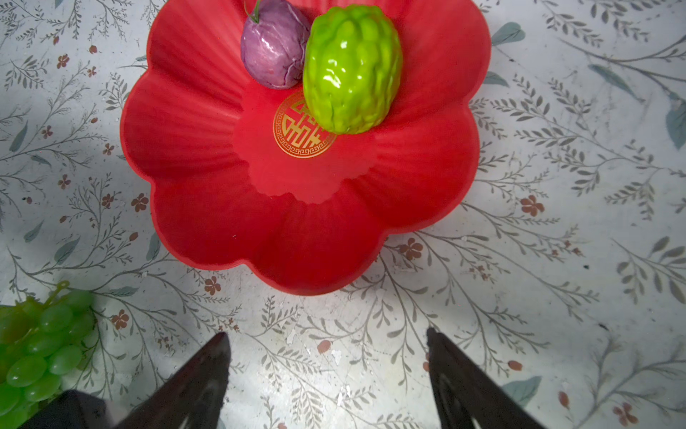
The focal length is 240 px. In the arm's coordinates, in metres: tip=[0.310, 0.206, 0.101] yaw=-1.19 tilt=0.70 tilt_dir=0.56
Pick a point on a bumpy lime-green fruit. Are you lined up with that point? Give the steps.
Bumpy lime-green fruit: at (353, 54)
Where the gripper would land, going straight down: (346, 308)
Gap right in the picture ≈ 0.013 m
Gap up in the picture ≈ 0.139 m
Picture right, in the arm's axes = (cos(yaw), sin(yaw)) = (cos(-1.19), sin(-1.19)) = (0.372, -0.928)
Picture up, in the arm's axes = (-sin(yaw), cos(yaw)) = (0.928, 0.372)
Move = gap right × picture right + gap up × picture up = 0.013 × (0.372, -0.928) + 0.139 × (0.928, 0.372) = (0.134, 0.040) m
Goal = tip + move = (0.310, 0.206) + (0.134, 0.040) = (0.444, 0.246) m
Length of the move = √(0.134² + 0.040²) = 0.140 m
Lined up (within 0.02 m)? 0.140 ≥ 0.02, so no
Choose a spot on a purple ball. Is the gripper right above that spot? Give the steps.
Purple ball: at (275, 38)
Where the gripper would land, going straight down: (346, 308)
Gap right in the picture ≈ -0.043 m
Gap up in the picture ≈ 0.178 m
Picture right, in the arm's axes = (cos(yaw), sin(yaw)) = (cos(-1.19), sin(-1.19)) = (0.372, -0.928)
Picture up, in the arm's axes = (-sin(yaw), cos(yaw)) = (0.928, 0.372)
Move = gap right × picture right + gap up × picture up = -0.043 × (0.372, -0.928) + 0.178 × (0.928, 0.372) = (0.149, 0.106) m
Goal = tip + move = (0.310, 0.206) + (0.149, 0.106) = (0.459, 0.312) m
Length of the move = √(0.149² + 0.106²) = 0.183 m
Lined up (within 0.02 m)? 0.183 ≥ 0.02, so no
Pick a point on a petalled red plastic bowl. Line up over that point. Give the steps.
Petalled red plastic bowl: at (301, 218)
Where the gripper would land, going straight down: (346, 308)
Gap right in the picture ≈ -0.034 m
Gap up in the picture ≈ 0.064 m
Picture right, in the arm's axes = (cos(yaw), sin(yaw)) = (cos(-1.19), sin(-1.19)) = (0.372, -0.928)
Picture up, in the arm's axes = (-sin(yaw), cos(yaw)) = (0.928, 0.372)
Move = gap right × picture right + gap up × picture up = -0.034 × (0.372, -0.928) + 0.064 × (0.928, 0.372) = (0.047, 0.055) m
Goal = tip + move = (0.310, 0.206) + (0.047, 0.055) = (0.357, 0.261) m
Length of the move = √(0.047² + 0.055²) = 0.072 m
Lined up before the move (within 0.02 m)? 0.072 ≥ 0.02, so no
